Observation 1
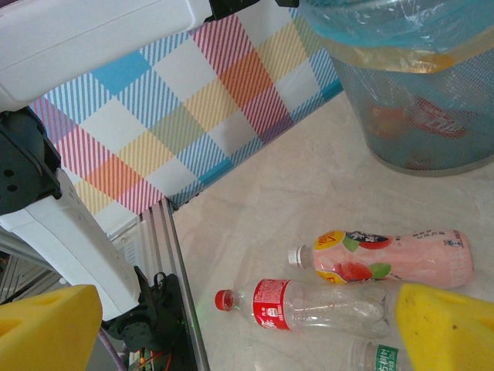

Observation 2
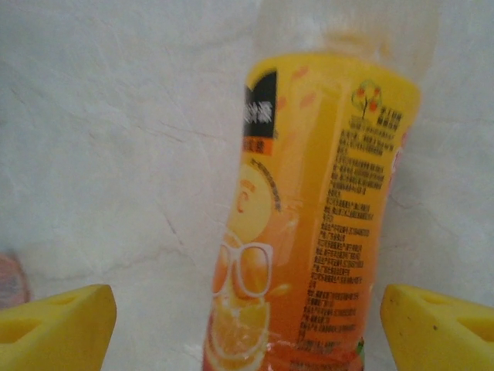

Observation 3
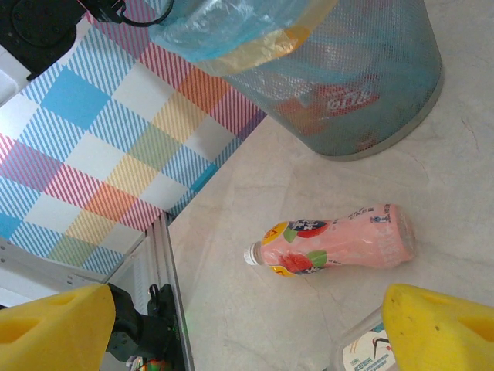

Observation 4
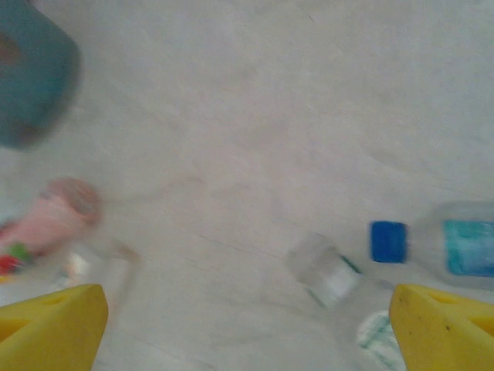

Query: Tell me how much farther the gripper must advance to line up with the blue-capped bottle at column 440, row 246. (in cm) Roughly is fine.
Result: 12 centimeters along the approach axis.
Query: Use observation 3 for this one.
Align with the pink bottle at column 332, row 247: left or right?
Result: Right, as far as I can tell.
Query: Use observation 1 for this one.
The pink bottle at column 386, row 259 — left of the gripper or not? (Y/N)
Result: N
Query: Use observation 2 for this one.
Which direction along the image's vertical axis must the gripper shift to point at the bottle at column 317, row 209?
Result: Nudge it up.
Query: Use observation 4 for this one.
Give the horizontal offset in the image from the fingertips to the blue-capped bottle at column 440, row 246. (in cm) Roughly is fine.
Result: Around 15 centimeters right.
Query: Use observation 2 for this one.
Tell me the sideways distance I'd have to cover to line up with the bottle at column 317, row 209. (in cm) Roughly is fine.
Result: Approximately 2 centimeters right.
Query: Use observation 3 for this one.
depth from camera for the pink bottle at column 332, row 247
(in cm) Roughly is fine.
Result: 32 centimeters from the camera.
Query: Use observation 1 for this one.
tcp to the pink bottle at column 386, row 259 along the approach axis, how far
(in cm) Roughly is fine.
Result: It's 21 centimeters.
